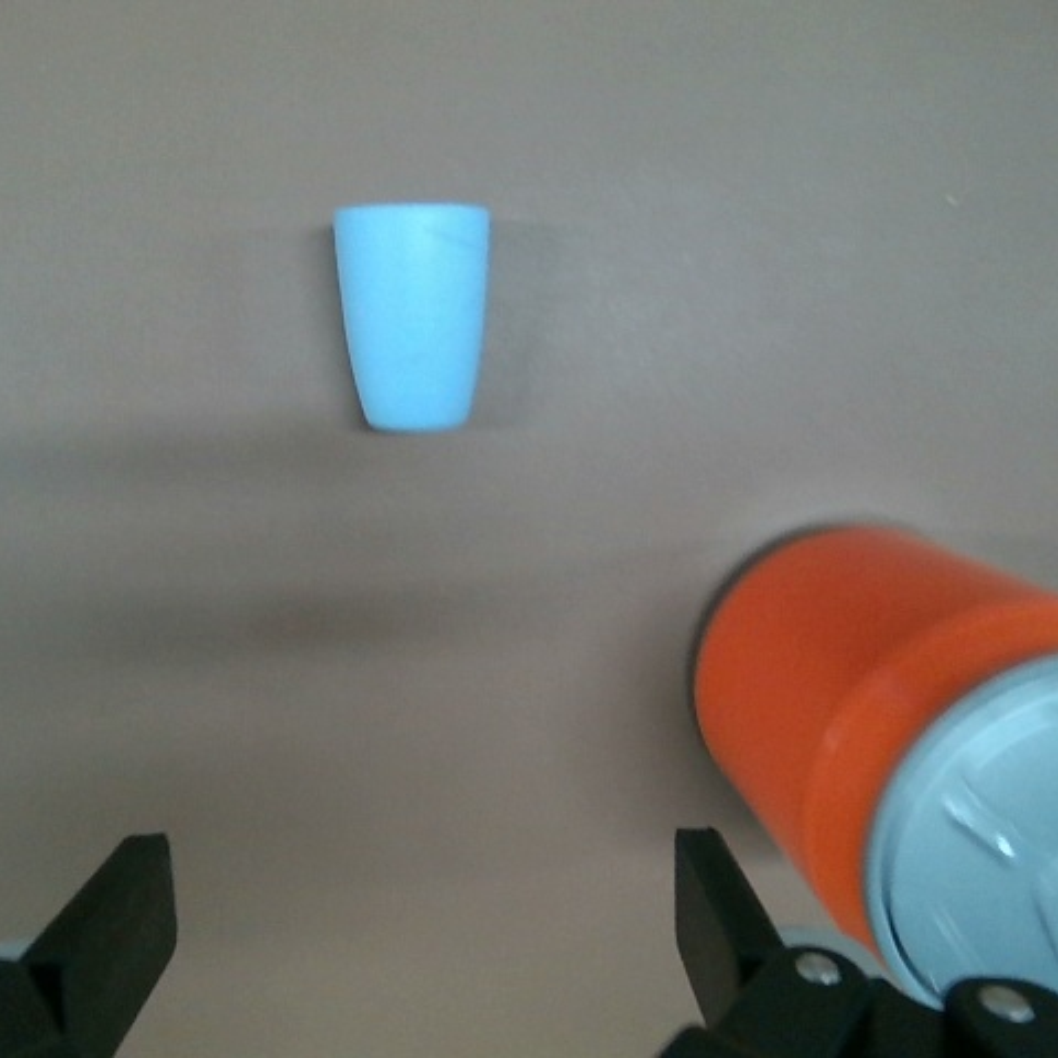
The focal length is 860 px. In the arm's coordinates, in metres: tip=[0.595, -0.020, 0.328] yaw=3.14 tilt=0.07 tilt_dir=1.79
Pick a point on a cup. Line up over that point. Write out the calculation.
Cup: pixel (411, 254)
Spot straight below the gripper: (448, 532)
Offset right in the picture ≈ -0.013 m
Offset up in the picture ≈ 0.144 m
Picture right, in the arm's axes = (cos(yaw), sin(yaw)) = (cos(3.14), sin(3.14)) = (-1.000, 0.002)
Picture up, in the arm's axes = (-sin(yaw), cos(yaw)) = (-0.002, -1.000)
Move = offset right * picture right + offset up * picture up = -0.013 * (-1.000, 0.002) + 0.144 * (-0.002, -1.000) = (0.013, -0.144) m
Goal = tip + move = (0.595, -0.020) + (0.013, -0.144) = (0.608, -0.164) m
Distance to move = sqrt(0.013^2 + (-0.144)^2) = 0.145 m
Lined up already (within 0.02 m)? 0.145 >= 0.02, so no
